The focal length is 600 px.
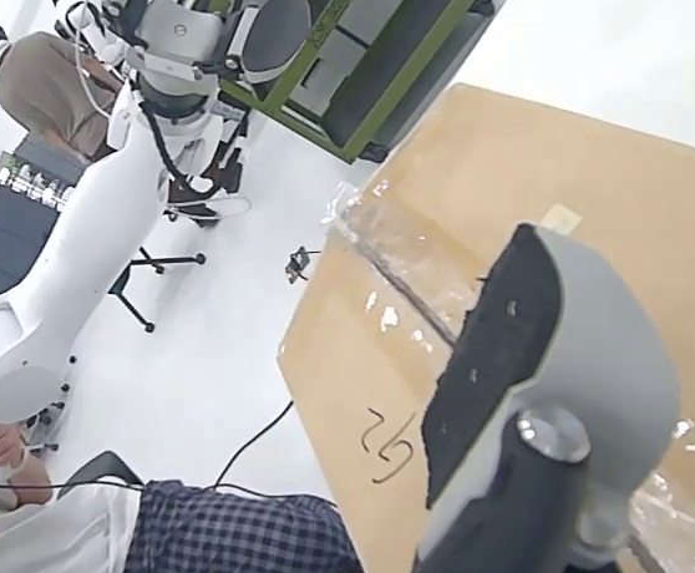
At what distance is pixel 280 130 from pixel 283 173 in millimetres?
350

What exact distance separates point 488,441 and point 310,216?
2.138 m

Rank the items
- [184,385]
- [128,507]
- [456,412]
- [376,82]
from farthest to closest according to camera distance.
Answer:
[184,385]
[376,82]
[128,507]
[456,412]

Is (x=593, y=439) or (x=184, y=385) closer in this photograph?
(x=593, y=439)

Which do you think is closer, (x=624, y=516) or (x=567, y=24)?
(x=624, y=516)

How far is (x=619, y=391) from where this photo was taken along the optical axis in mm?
86

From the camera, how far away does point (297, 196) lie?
234.6 centimetres

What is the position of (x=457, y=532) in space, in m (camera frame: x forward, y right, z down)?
(0.074, 0.012, 0.028)

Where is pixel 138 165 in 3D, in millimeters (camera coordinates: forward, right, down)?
(491, -184, -106)

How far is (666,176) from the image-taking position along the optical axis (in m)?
0.255

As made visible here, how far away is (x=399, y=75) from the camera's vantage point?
1.836 meters

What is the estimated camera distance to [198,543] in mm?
936

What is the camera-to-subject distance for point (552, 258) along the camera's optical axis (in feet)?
0.310

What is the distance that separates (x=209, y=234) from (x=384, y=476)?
2.753m

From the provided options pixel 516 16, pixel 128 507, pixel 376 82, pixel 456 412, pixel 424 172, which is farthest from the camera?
pixel 376 82

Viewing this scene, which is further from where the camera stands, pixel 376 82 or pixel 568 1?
pixel 376 82

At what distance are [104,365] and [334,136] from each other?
2330 mm

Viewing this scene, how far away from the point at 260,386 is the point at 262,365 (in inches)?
3.38

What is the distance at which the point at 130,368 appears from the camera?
10.058ft

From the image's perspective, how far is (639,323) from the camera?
0.090 metres

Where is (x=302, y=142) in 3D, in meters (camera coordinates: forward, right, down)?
(2.525, -0.210, -0.615)

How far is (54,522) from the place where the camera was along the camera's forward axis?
914 mm

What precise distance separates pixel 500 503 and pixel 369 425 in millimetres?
278
